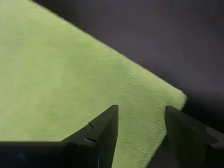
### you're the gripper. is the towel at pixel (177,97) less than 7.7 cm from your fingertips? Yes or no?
yes

